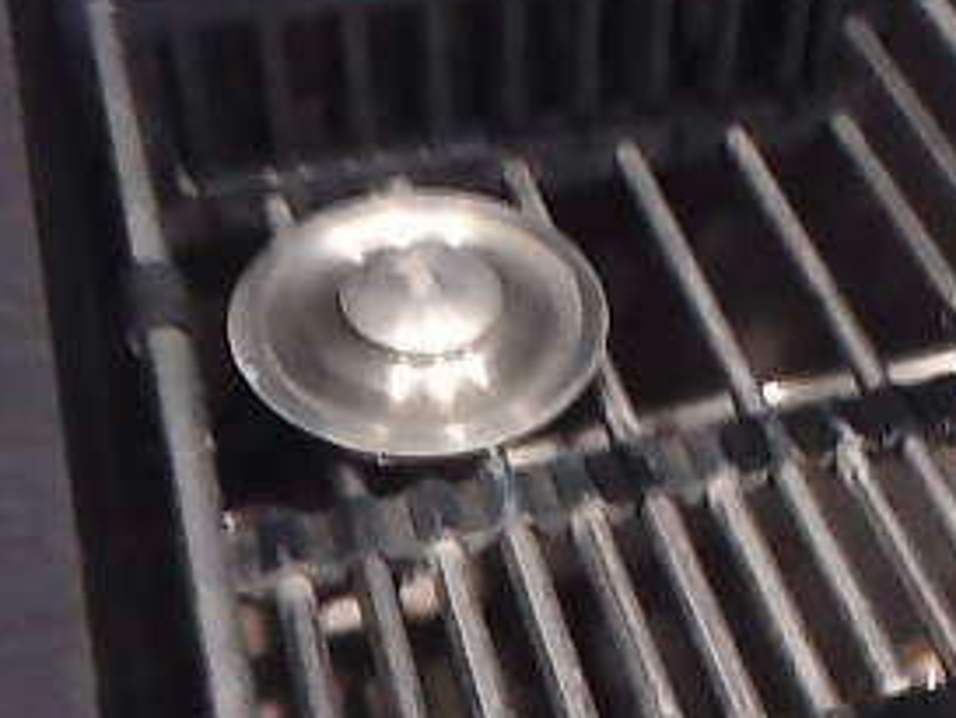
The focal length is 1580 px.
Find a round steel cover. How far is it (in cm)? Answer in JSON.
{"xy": [407, 323], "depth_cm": 36.1}
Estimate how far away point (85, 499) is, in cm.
26.0
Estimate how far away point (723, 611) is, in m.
0.344
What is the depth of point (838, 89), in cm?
45.1
